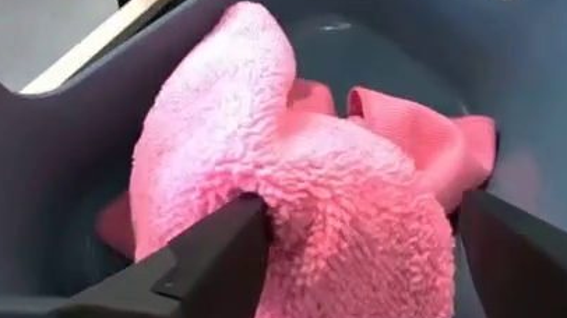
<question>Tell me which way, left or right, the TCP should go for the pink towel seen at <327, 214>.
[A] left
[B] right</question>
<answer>[A] left</answer>
